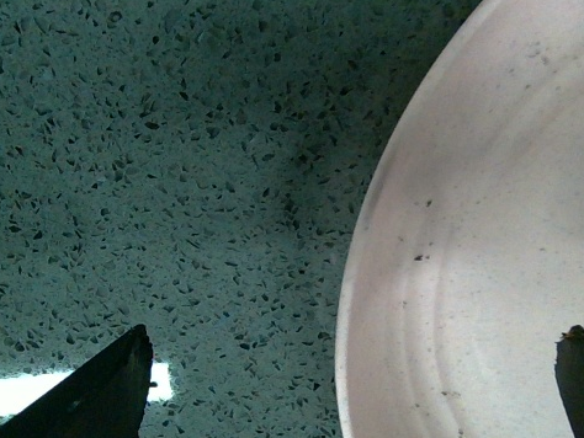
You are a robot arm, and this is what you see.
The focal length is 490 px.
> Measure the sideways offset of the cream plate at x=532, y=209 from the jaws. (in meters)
0.050 m to the right
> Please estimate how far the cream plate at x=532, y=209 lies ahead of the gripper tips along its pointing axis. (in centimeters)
about 3.8 cm
